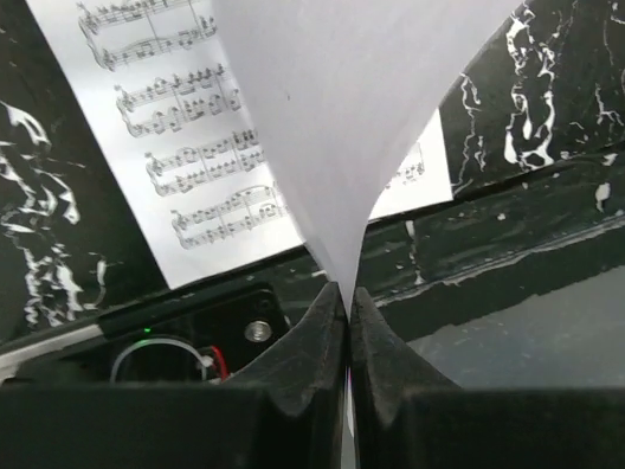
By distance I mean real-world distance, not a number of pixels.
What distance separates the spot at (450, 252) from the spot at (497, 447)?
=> ~15.3 inches
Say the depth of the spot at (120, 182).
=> ~13.0 inches
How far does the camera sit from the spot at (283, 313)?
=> ~16.0 inches
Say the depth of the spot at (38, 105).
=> ~11.9 inches
